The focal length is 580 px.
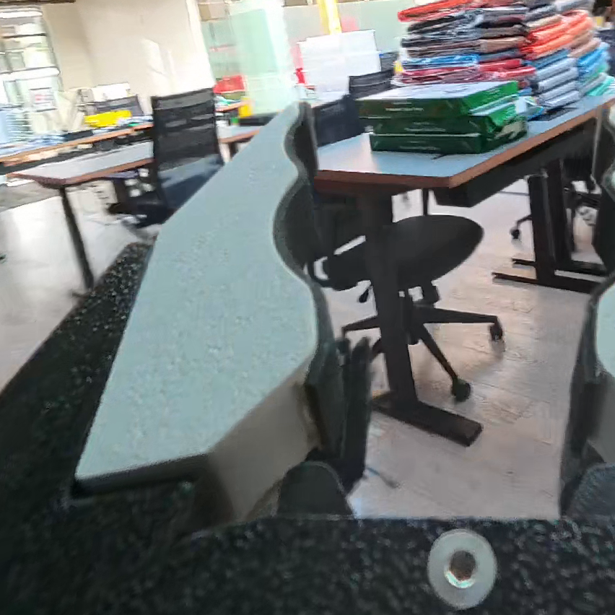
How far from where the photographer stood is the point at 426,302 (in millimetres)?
2212

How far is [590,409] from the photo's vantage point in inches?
2.83

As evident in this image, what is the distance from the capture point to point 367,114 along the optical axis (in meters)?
1.807

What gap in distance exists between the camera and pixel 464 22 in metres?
1.699

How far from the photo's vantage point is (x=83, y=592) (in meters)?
0.065

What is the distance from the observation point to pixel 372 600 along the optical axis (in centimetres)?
5.5

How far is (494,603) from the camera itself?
0.174ft

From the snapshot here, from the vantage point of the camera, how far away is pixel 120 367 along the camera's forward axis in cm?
8.3
